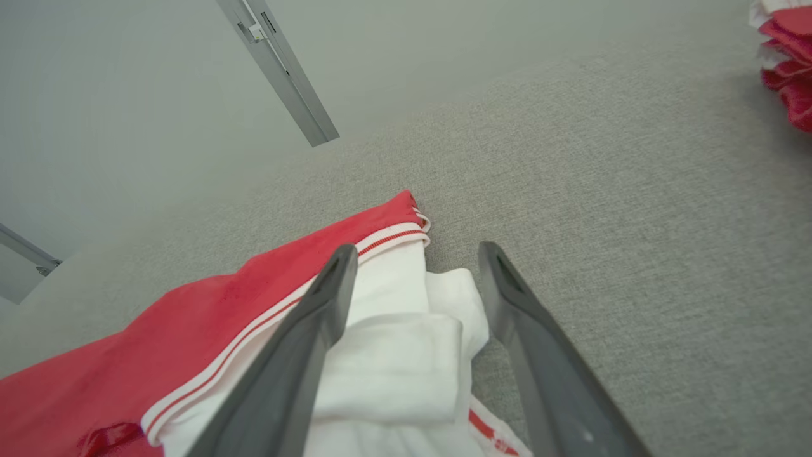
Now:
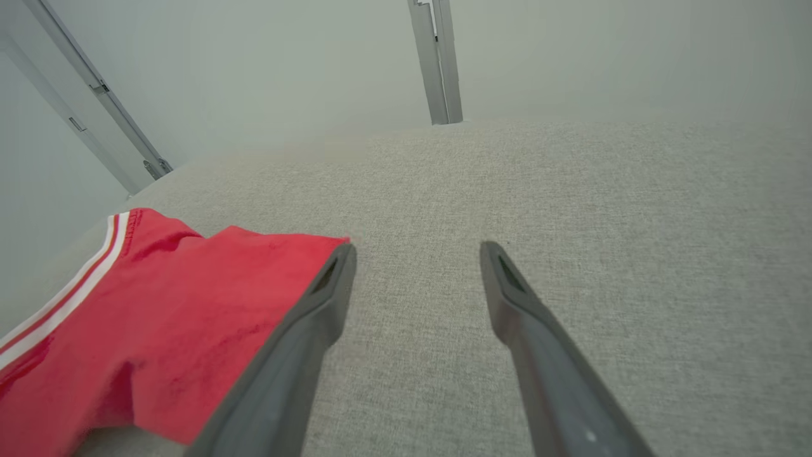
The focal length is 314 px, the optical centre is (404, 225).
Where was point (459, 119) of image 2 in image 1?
[336, 136]
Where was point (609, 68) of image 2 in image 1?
[448, 61]
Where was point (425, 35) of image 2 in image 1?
[274, 71]
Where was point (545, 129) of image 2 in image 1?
[366, 142]
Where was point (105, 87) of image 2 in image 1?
out of view
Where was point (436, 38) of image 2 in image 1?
[287, 72]
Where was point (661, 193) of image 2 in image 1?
[438, 182]
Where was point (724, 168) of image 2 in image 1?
[490, 143]
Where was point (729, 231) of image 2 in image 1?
[481, 203]
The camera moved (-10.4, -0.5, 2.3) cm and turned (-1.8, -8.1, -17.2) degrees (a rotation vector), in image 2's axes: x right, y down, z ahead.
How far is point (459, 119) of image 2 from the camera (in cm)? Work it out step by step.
Match in image 1: (336, 136)
Lens distortion: small
Corrected for the turn = (336, 136) rotated by (1.8, 8.1, 17.2) degrees = (411, 117)
Parallax in x = 411 - 459 = -48 px
Pixels from centre = 411 - 404 = 7 px
Depth = (focal length * move right - pixels from centre * move ahead) / parallax = (314 * (-10.4) - 7 * 2.3) / (-48) = (-3265.6 - 16.1) / (-48) = -3281.7 / (-48) = 68.4 cm
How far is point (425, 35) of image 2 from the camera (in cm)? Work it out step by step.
Match in image 1: (274, 71)
Lens distortion: small
Corrected for the turn = (274, 71) rotated by (1.8, 8.1, 17.2) degrees = (372, 40)
Parallax in x = 372 - 425 = -53 px
Pixels from centre = 372 - 404 = -32 px
Depth = (focal length * move right - pixels from centre * move ahead) / parallax = (314 * (-10.4) - (-32) * 2.3) / (-53) = (-3265.6 - (-73.6)) / (-53) = -3192 / (-53) = 60.2 cm
